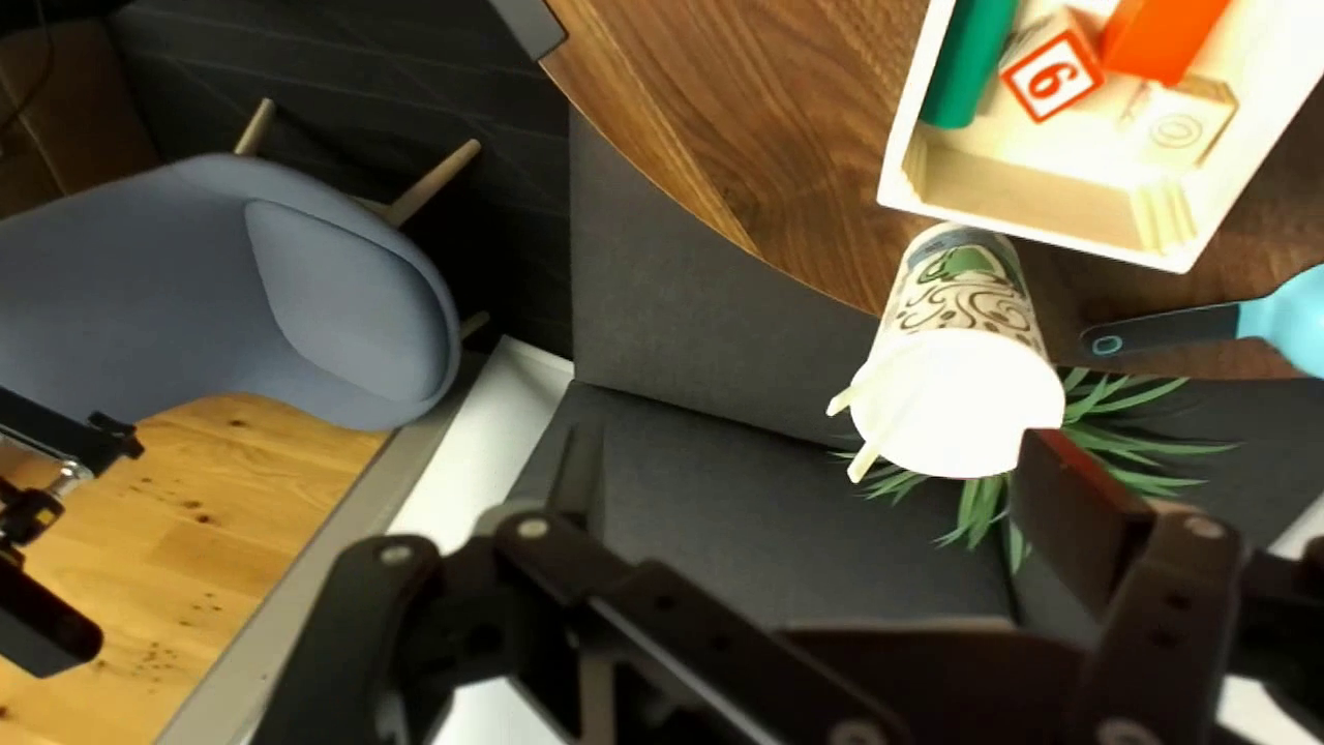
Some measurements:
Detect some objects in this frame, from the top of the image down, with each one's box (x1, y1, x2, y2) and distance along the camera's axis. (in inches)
1. wooden box: [877, 0, 1324, 273]; 13.8 in
2. wooden block: [999, 6, 1104, 123]; 12.1 in
3. wooden block: [1119, 76, 1238, 171]; 12.3 in
4. gray chair: [0, 154, 459, 429]; 59.7 in
5. white paper cup: [829, 224, 1065, 481]; 12.5 in
6. blue spoon: [1081, 265, 1324, 378]; 14.1 in
7. green plant: [864, 368, 1236, 571]; 37.5 in

